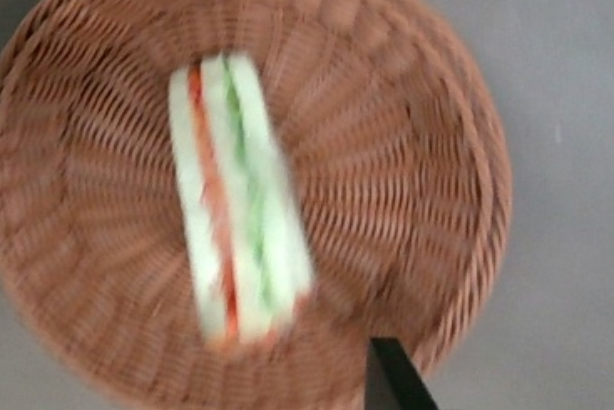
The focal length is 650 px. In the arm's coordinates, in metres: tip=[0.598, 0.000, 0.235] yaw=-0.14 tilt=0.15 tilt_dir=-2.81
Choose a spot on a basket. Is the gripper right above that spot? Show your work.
Basket: pixel (66, 47)
Spot straight below the gripper: (245, 169)
Gap right in the image: about -0.104 m
Gap up in the image: about 0.054 m
Image right, in the arm's axes = (cos(yaw), sin(yaw)) = (cos(-0.14), sin(-0.14)) = (0.990, -0.140)
Image up, in the arm's axes = (-sin(yaw), cos(yaw)) = (0.140, 0.990)
Move = gap right * image right + gap up * image up = -0.104 * (0.990, -0.140) + 0.054 * (0.140, 0.990) = (-0.095, 0.068) m
Goal = tip + move = (0.598, 0.000) + (-0.095, 0.068) = (0.503, 0.068) m
Length of the move = sqrt((-0.095)^2 + 0.068^2) = 0.117 m
Lined up (within 0.02 m)? 0.117 >= 0.02, so no
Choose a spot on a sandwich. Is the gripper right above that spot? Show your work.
Sandwich: pixel (236, 201)
Spot straight below the gripper: (245, 169)
Gap right in the image: about -0.003 m
Gap up in the image: about -0.014 m
Image right, in the arm's axes = (cos(yaw), sin(yaw)) = (cos(-0.14), sin(-0.14)) = (0.990, -0.140)
Image up, in the arm's axes = (-sin(yaw), cos(yaw)) = (0.140, 0.990)
Move = gap right * image right + gap up * image up = -0.003 * (0.990, -0.140) + (-0.014) * (0.140, 0.990) = (-0.005, -0.013) m
Goal = tip + move = (0.598, 0.000) + (-0.005, -0.013) = (0.593, -0.013) m
Length of the move = sqrt((-0.005)^2 + (-0.013)^2) = 0.014 m
Lined up (within 0.02 m)? 0.014 < 0.02, so yes
